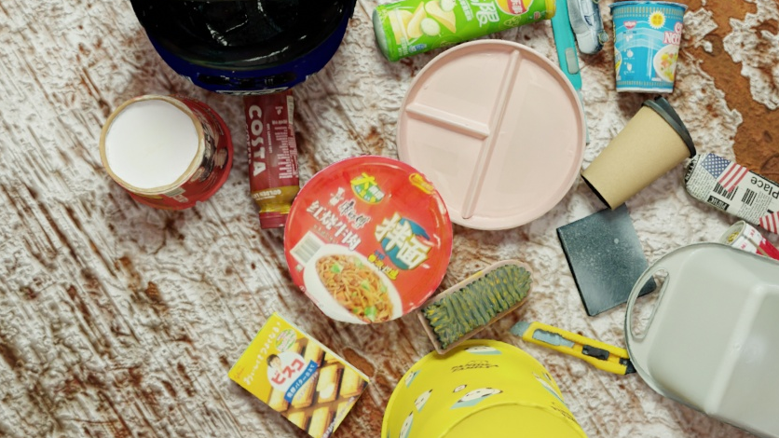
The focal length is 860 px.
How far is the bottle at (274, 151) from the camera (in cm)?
100.4
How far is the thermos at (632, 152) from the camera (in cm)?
106.0
